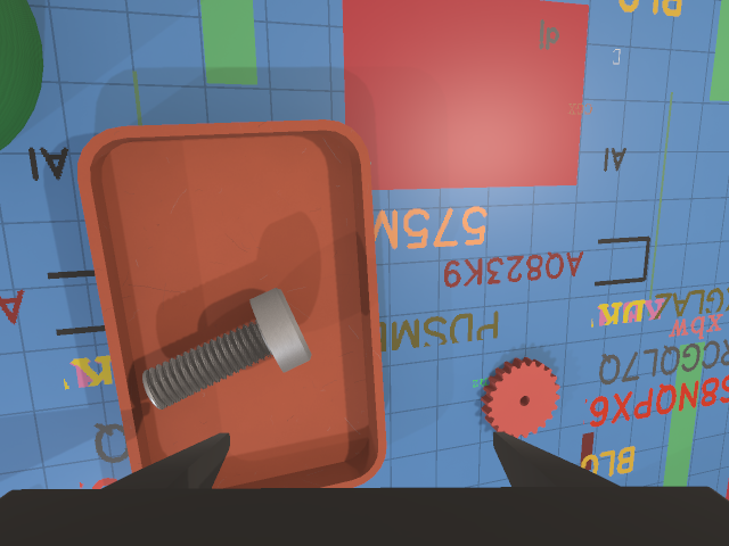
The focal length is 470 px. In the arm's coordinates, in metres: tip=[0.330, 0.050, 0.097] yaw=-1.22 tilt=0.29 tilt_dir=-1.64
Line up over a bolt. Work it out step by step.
Bolt: at (231, 353)
Going straight down, the gripper lands at: (300, 318)
Error right in the picture: about -0.035 m
Error up in the picture: about -0.006 m
Picture right, in the arm's axes = (cos(yaw), sin(yaw)) = (cos(-1.22), sin(-1.22)) = (0.344, -0.939)
Picture up, in the arm's axes = (-sin(yaw), cos(yaw)) = (0.939, 0.344)
Move = error right * picture right + error up * picture up = -0.035 * (0.344, -0.939) + (-0.006) * (0.939, 0.344) = (-0.018, 0.031) m
Goal = tip + move = (0.330, 0.050) + (-0.018, 0.031) = (0.312, 0.081) m
Distance to move = sqrt((-0.018)^2 + 0.031^2) = 0.036 m
Lined up before moving (within 0.02 m)? 0.036 >= 0.02, so no
